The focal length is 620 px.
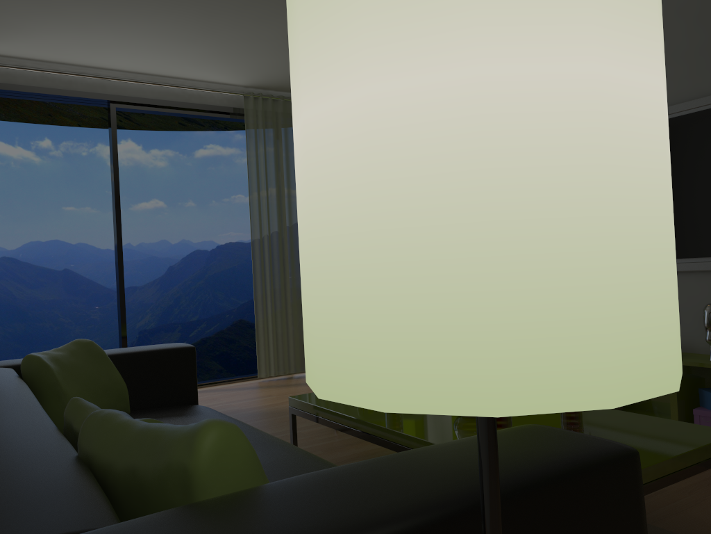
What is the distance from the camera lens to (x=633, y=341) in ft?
1.21

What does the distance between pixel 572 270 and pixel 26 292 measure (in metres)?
11.2

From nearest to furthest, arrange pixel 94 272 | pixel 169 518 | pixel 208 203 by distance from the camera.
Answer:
pixel 169 518 < pixel 94 272 < pixel 208 203

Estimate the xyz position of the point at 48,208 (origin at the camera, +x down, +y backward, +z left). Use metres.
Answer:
(-0.98, -10.36, 5.16)

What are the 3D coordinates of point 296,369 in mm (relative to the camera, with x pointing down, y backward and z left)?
(946, -5685, 542)

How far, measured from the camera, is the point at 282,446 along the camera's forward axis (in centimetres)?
209

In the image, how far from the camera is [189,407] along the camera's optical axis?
278 cm

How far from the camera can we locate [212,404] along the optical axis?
15.1 feet

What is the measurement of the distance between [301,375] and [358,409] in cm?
313

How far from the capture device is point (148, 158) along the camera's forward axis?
11.1 m

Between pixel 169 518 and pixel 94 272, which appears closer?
pixel 169 518

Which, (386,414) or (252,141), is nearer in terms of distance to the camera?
(386,414)

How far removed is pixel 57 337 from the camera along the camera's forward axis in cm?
1036

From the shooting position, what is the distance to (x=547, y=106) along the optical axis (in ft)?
1.16

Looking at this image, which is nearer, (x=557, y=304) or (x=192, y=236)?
(x=557, y=304)

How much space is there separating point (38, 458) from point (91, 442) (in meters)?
0.09

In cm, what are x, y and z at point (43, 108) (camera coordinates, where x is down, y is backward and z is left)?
(-266, -1037, 525)

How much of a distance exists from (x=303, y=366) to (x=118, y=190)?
2.24m

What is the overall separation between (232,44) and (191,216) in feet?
23.6

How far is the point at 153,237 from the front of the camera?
36.5 ft

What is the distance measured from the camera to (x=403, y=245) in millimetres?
370

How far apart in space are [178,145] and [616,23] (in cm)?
1163

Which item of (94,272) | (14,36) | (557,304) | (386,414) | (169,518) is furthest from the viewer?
(94,272)
